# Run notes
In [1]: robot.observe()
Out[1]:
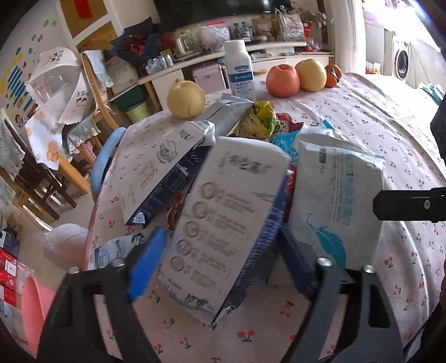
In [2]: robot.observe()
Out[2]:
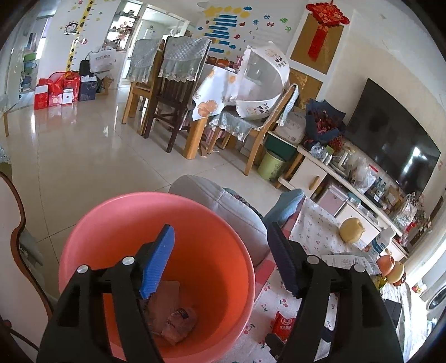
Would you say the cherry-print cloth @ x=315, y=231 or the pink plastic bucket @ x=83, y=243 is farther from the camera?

the cherry-print cloth

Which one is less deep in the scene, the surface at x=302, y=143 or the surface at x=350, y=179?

the surface at x=350, y=179

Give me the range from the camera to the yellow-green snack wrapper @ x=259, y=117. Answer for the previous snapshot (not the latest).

~173 mm

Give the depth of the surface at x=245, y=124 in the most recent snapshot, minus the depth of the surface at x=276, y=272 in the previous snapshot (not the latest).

1203 mm

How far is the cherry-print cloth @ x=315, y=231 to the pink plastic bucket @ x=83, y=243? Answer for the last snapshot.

~480 mm

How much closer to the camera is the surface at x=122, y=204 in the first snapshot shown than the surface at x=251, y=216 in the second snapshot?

146 mm

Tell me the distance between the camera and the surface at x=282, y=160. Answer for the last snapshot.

~1497 mm

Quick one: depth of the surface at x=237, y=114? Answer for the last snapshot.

~1367 mm

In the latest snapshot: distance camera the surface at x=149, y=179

~1038 mm

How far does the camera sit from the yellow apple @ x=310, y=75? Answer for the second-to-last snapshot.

~280 mm

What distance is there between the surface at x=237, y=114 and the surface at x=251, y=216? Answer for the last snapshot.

~1223 mm

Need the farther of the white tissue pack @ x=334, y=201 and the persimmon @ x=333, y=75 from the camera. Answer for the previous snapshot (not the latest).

the persimmon

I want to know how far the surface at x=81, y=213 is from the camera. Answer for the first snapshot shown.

~937 mm

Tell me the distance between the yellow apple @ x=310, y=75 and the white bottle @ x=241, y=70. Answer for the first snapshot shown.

~162 mm

